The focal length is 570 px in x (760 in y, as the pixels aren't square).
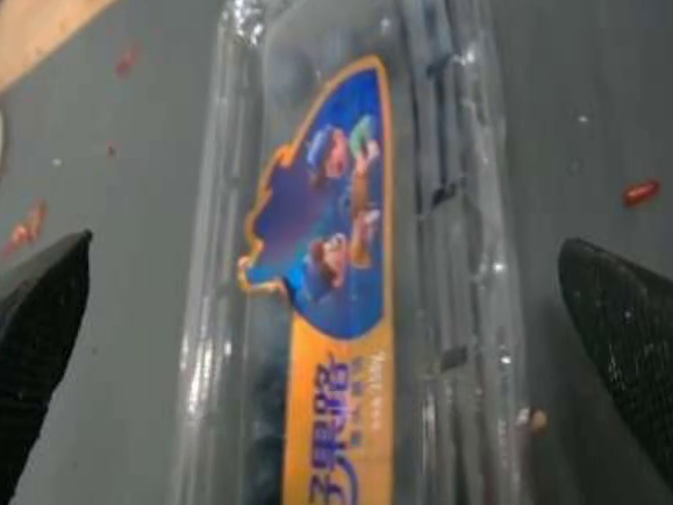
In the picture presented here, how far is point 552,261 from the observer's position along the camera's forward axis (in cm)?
16.6

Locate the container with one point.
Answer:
[366, 292]

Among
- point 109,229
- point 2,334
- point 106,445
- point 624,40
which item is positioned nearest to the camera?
point 2,334

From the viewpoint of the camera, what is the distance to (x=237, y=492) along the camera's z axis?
19.8 cm

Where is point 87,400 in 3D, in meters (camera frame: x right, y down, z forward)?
(-0.122, 0.055, 0.267)

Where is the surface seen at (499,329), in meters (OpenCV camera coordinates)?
(0.045, 0.016, 0.165)

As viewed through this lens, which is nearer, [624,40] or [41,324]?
[41,324]

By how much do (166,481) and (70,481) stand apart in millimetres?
67

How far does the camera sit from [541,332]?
0.162 metres

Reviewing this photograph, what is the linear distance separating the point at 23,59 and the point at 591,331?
1.774 ft

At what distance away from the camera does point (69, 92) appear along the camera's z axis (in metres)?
0.413

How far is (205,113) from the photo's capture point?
29.6cm

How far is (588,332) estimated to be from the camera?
0.116 meters

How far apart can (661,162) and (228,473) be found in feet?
0.508

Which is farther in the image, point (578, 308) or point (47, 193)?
point (47, 193)

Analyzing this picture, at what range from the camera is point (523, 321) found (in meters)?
0.165

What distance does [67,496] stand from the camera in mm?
251

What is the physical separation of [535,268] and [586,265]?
5.3 cm
